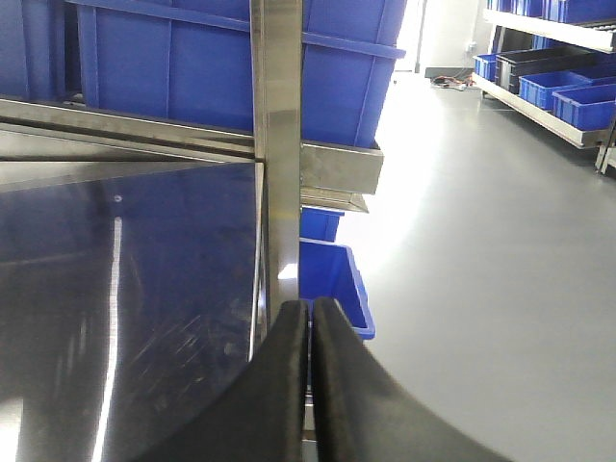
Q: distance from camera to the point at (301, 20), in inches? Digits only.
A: 23.0
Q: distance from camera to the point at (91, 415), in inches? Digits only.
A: 10.7
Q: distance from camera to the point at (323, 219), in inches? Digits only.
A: 53.6
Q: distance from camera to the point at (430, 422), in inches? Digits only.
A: 2.7
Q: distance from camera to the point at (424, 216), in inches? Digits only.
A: 92.2
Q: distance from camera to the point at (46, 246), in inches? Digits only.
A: 17.4
